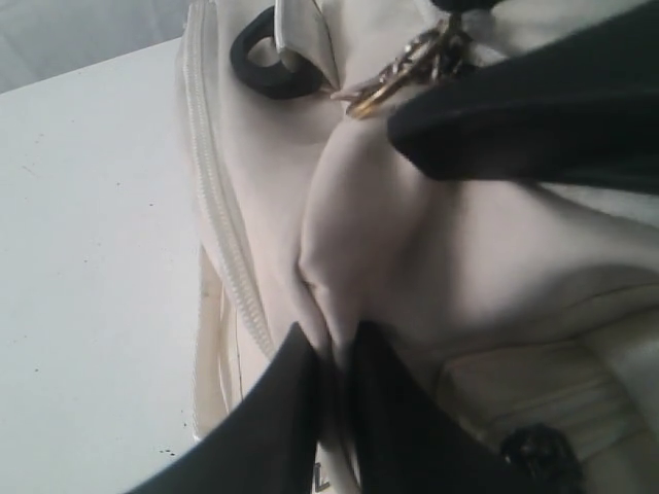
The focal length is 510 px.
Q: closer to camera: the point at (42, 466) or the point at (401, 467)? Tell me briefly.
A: The point at (401, 467) is the nearer one.
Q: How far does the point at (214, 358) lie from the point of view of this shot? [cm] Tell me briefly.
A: The camera is 29.0 centimeters from the point at (214, 358).
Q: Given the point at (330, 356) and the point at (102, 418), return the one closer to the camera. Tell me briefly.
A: That's the point at (330, 356).
